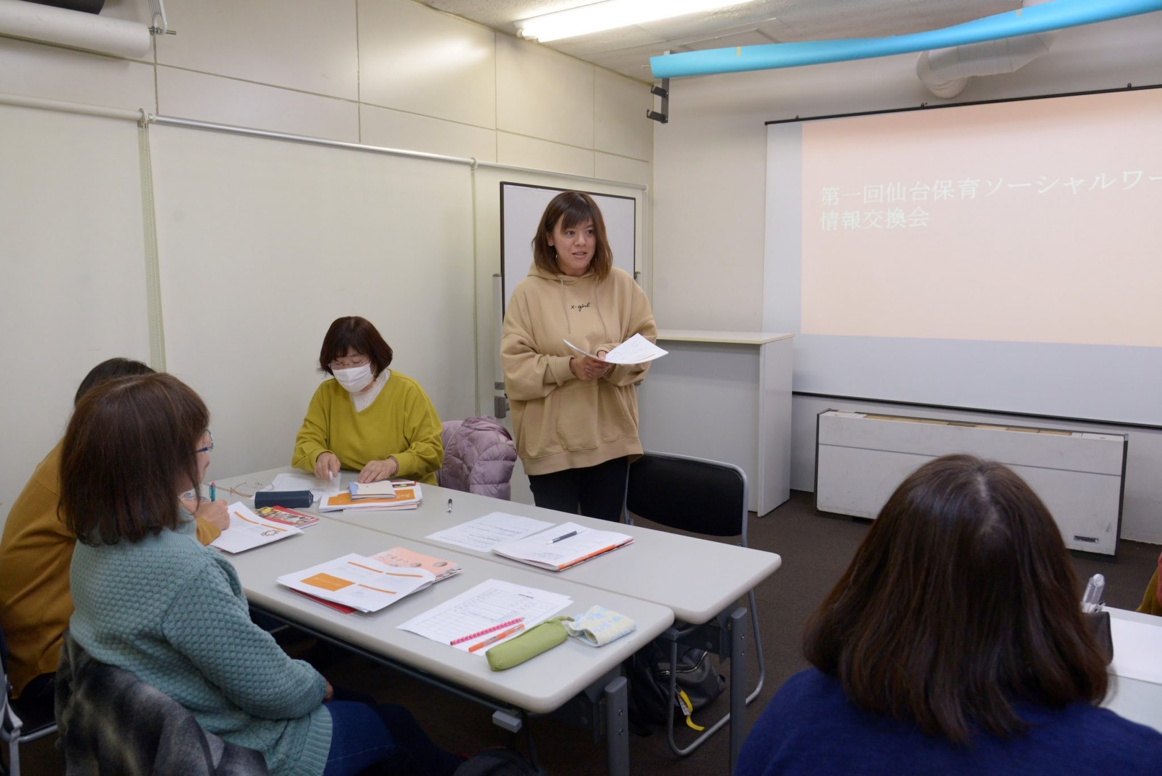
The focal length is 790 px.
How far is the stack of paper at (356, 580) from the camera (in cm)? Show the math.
Edges: (277, 581), (435, 577)
Physical size ~ 34.7 cm
Apparent size = sqrt((435 - 277)**2 + (581 - 577)**2) = 158 px
Depth = focal length * physical size / apparent size = 790 * 34.7 / 158 = 173.5 cm
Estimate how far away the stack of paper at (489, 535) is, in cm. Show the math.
Edges: (426, 538), (552, 524)
Physical size ~ 34.3 cm
Apparent size = sqrt((552 - 426)**2 + (538 - 524)**2) = 127 px
Depth = focal length * physical size / apparent size = 790 * 34.3 / 127 = 213.4 cm
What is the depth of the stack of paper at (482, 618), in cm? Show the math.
Edges: (399, 629), (571, 600)
Physical size ~ 35.5 cm
Apparent size = sqrt((571 - 399)**2 + (629 - 600)**2) = 174 px
Depth = focal length * physical size / apparent size = 790 * 35.5 / 174 = 161.2 cm
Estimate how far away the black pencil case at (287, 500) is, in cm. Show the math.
Edges: (253, 500), (313, 499)
Physical size ~ 18.0 cm
Apparent size = sqrt((313 - 253)**2 + (500 - 499)**2) = 60 px
Depth = focal length * physical size / apparent size = 790 * 18.0 / 60 = 237.0 cm
